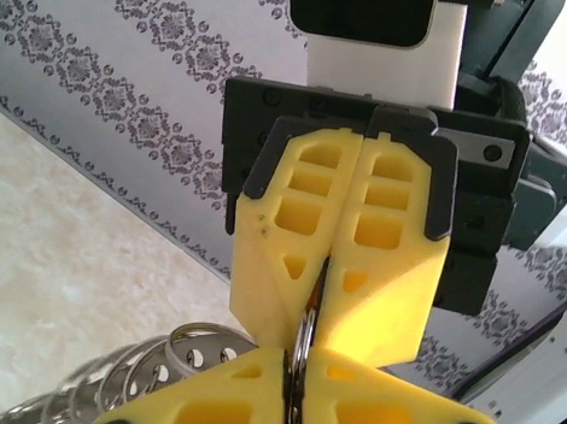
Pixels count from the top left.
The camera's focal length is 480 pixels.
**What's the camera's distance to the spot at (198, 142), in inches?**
Close to 27.0in.

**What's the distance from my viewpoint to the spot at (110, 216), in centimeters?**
Looks like 59.1cm.

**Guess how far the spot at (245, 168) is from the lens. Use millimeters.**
About 170mm from the camera.

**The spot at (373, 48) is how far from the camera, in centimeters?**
14.8cm.

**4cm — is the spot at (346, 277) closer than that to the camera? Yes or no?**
No.

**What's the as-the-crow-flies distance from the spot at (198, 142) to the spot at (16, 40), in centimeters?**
About 27.4cm, straight-line.

